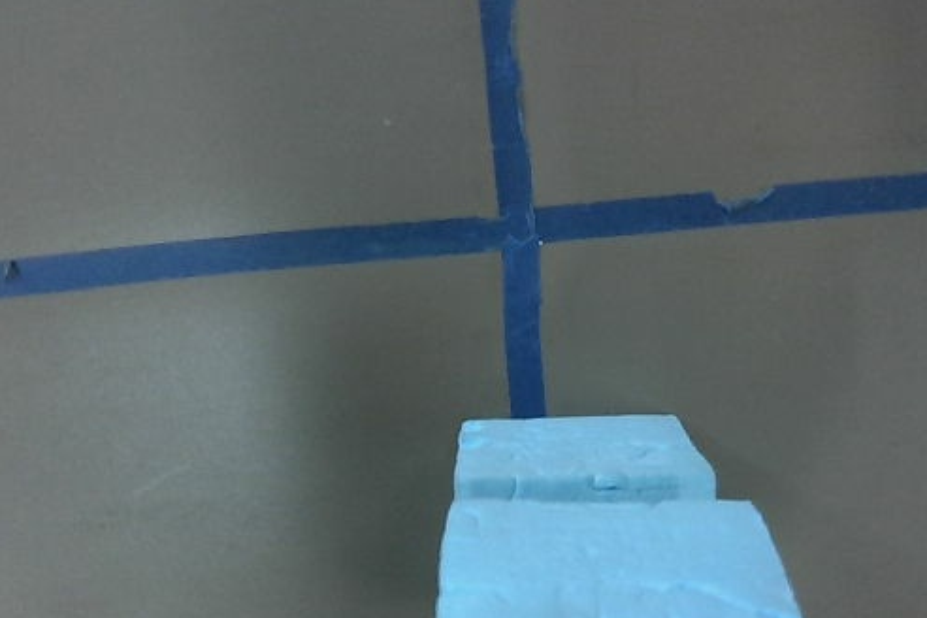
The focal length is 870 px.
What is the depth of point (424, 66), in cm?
23.2
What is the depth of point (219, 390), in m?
0.247
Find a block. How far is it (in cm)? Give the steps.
Pixel: (554, 458)
Edges: (458, 458), (703, 458)
Apparent size = 703 − 458 = 245 px
Real size ≈ 5.9 cm
Distance = focal length × real size ÷ apparent size = 870 × 5.9 ÷ 245 = 21.0 cm
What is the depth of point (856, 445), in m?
0.254
